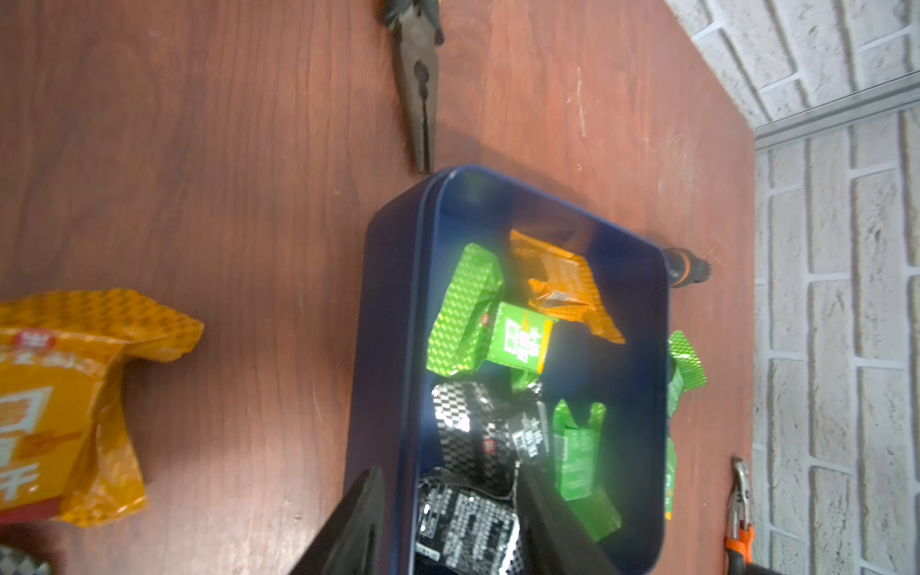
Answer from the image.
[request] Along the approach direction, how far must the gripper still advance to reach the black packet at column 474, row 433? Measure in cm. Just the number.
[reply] 5.7
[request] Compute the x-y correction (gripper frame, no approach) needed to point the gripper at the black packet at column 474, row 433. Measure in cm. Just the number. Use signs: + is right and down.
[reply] (1.0, 4.9)
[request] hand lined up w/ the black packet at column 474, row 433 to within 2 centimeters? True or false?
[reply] false
